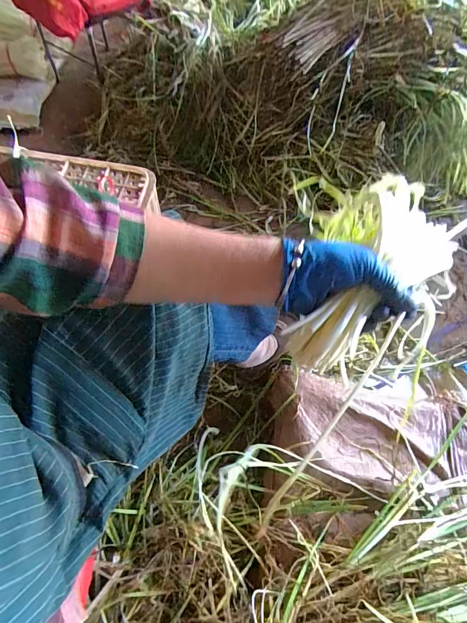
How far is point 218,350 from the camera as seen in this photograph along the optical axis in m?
0.553

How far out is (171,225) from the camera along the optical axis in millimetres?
324

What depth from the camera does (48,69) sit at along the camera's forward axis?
113.4cm

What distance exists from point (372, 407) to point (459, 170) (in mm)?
738

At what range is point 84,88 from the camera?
1175 millimetres

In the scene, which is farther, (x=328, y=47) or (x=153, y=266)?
(x=328, y=47)

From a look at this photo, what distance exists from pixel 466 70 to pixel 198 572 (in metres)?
1.189

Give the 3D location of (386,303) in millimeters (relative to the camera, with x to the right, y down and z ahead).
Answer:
(125, -5, 311)

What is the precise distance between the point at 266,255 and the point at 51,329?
22.8cm

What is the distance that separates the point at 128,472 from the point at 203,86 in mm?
1022

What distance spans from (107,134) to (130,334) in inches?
31.85

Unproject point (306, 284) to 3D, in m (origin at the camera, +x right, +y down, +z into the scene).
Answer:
(0.060, -0.020, 0.316)

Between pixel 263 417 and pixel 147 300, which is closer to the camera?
pixel 147 300

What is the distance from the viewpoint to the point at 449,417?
64.1 cm

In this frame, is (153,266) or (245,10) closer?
(153,266)

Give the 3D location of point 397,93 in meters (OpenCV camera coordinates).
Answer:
(0.381, -0.500, 0.931)

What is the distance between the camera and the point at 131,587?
20.79 inches

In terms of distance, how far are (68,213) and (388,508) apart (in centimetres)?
57.9

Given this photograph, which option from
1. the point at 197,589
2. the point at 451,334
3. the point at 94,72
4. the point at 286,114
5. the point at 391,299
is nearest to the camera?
the point at 391,299

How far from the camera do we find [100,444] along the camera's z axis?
0.421m

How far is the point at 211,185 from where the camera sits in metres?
1.031

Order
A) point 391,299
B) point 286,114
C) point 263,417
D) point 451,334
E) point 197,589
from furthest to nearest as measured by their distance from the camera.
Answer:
point 286,114 > point 451,334 > point 263,417 > point 197,589 > point 391,299

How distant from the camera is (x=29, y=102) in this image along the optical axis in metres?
1.090
